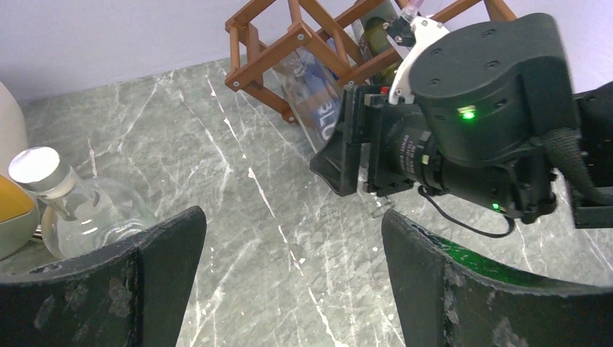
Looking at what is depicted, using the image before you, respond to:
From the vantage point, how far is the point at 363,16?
19.30 inches

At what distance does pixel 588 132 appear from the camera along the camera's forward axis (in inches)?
7.07

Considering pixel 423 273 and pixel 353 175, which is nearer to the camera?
pixel 423 273

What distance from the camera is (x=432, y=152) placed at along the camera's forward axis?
0.231 metres

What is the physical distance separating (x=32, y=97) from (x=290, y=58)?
1.542 feet

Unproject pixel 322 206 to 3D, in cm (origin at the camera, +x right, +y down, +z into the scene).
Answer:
(2.7, 4.9, 49.8)

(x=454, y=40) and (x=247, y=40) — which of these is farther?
(x=247, y=40)

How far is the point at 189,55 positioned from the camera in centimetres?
61.4

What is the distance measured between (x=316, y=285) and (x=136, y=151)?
14.09 inches

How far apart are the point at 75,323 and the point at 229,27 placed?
0.469 m

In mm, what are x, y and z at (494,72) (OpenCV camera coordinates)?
(88, -48, 144)

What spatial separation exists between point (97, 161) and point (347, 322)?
0.451 meters

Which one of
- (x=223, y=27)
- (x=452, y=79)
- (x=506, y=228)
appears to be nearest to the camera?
(x=452, y=79)

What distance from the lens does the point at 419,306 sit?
0.327 ft

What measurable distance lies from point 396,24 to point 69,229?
13.20 inches

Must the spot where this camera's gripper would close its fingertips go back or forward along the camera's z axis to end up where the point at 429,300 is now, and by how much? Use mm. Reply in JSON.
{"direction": "back", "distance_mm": 57}

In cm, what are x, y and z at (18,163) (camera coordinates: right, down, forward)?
(-20.9, -0.9, 22.5)

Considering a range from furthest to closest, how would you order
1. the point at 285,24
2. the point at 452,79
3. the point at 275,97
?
the point at 285,24, the point at 275,97, the point at 452,79

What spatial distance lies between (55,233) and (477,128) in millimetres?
344

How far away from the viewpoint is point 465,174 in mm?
212

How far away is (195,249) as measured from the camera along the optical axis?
0.135 meters

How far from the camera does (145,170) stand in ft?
1.622

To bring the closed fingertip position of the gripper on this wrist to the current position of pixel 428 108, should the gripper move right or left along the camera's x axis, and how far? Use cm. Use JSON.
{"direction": "right", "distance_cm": 7.2}

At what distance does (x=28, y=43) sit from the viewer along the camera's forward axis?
18.79 inches

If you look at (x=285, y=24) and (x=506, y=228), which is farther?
(x=285, y=24)

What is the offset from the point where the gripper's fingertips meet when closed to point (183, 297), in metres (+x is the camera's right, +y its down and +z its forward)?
(-0.042, 0.031, -0.027)

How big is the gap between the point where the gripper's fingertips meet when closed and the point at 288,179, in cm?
36.8
